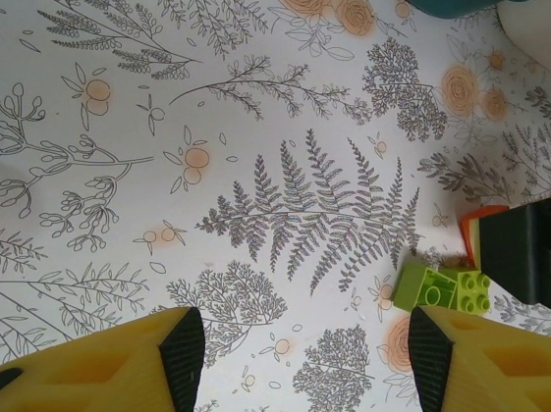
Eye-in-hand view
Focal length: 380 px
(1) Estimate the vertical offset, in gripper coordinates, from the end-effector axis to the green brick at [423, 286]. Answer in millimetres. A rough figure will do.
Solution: It's 100 millimetres down in the gripper's frame.
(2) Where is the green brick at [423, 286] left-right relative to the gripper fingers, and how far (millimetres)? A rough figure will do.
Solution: About 80 millimetres to the right.
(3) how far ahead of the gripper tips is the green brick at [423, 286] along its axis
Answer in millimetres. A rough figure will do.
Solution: Looks like 128 millimetres.
